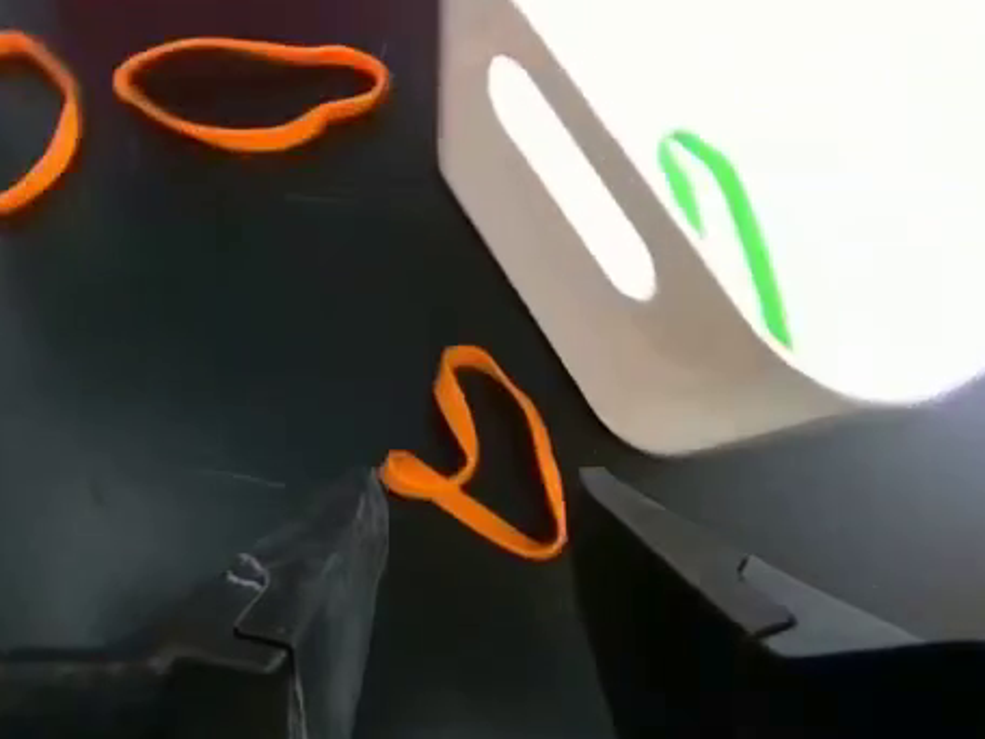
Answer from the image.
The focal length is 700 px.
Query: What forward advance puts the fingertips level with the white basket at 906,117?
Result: Roughly 6 in.
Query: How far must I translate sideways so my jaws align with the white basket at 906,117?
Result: 6 in right.
